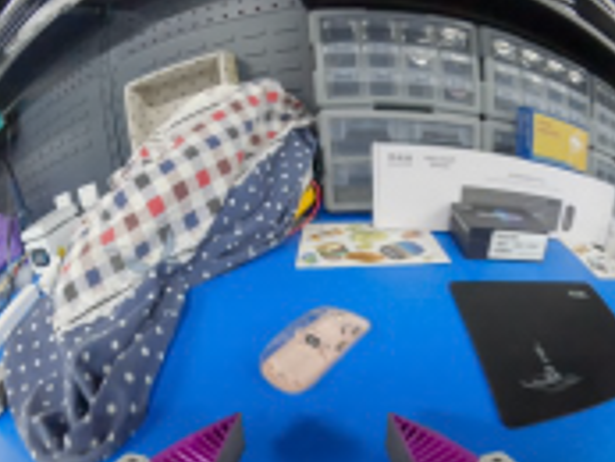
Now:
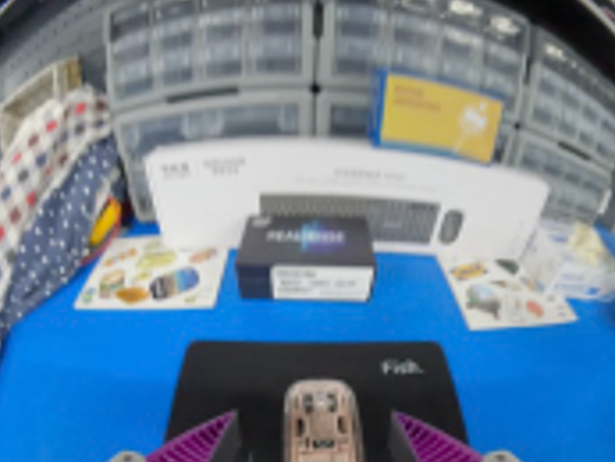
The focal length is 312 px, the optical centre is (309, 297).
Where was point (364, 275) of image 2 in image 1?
[542, 240]
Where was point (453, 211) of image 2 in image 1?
[569, 206]
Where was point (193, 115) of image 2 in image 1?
[397, 122]
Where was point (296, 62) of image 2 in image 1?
[470, 96]
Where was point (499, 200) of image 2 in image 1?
[591, 198]
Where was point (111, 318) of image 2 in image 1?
[349, 273]
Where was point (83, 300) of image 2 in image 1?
[304, 260]
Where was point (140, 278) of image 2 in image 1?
[364, 247]
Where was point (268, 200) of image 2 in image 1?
[467, 192]
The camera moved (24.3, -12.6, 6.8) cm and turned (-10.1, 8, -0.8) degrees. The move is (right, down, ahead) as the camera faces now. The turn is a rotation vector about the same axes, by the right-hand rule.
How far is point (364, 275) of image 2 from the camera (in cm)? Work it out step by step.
In image 1: (542, 240)
Lens distortion: too large to triangulate
Depth by eye ≈ 32.1 cm
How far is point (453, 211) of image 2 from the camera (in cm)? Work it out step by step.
In image 1: (569, 206)
Lens distortion: too large to triangulate
Depth by eye ≈ 36.3 cm
